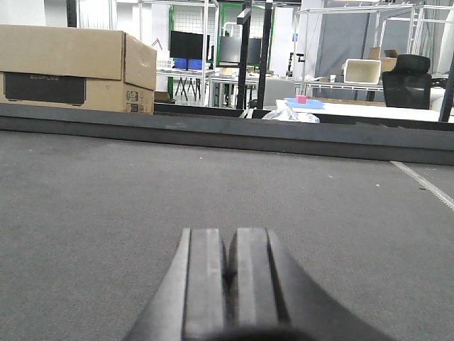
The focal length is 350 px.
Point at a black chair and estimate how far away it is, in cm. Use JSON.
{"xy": [401, 74], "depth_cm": 258.8}
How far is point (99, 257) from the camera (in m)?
0.420
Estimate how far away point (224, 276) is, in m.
0.087
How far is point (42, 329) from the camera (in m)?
0.305
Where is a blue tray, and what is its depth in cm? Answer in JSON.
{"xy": [305, 104], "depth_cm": 215.0}
